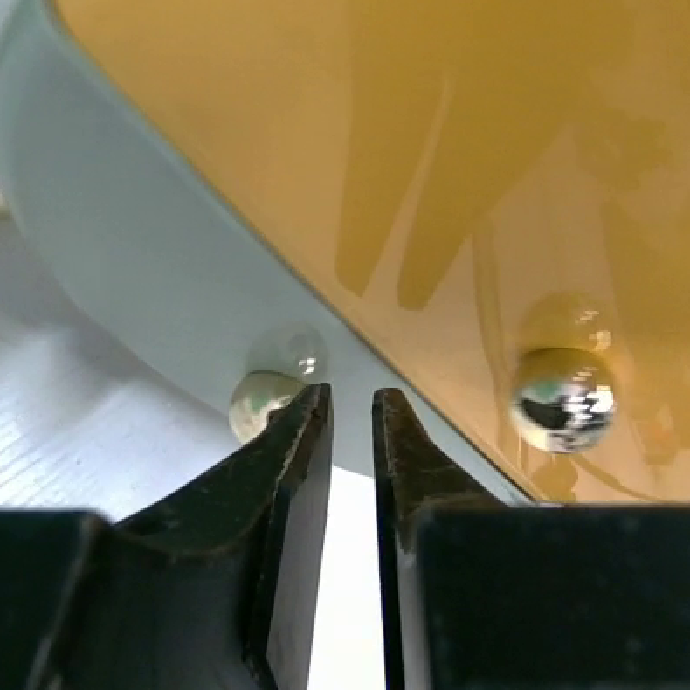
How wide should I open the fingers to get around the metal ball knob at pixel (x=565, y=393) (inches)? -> Just about 0.8 inches.
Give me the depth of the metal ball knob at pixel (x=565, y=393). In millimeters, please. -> The depth is 134 millimeters.
